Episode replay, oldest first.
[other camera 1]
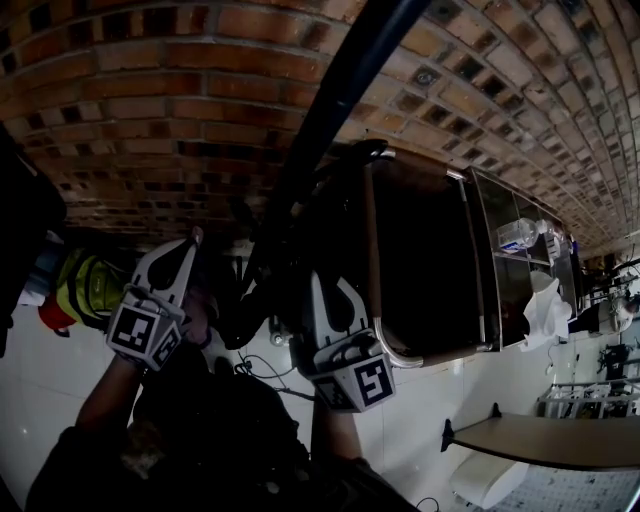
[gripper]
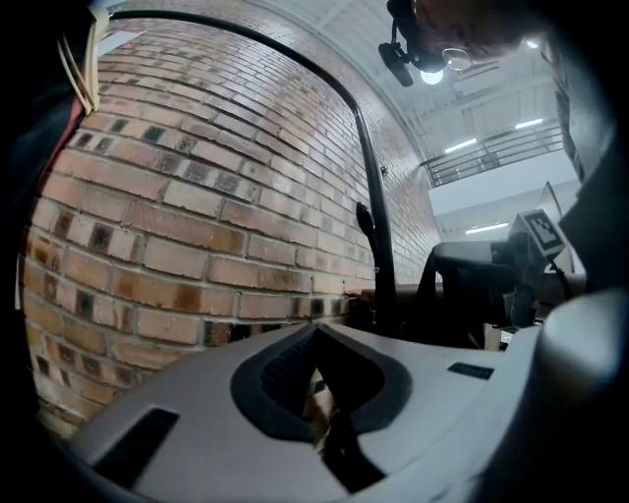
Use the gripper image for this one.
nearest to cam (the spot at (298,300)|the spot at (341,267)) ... The spot at (298,300)
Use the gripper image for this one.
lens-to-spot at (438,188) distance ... 2648 millimetres
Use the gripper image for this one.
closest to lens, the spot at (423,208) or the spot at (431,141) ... The spot at (423,208)
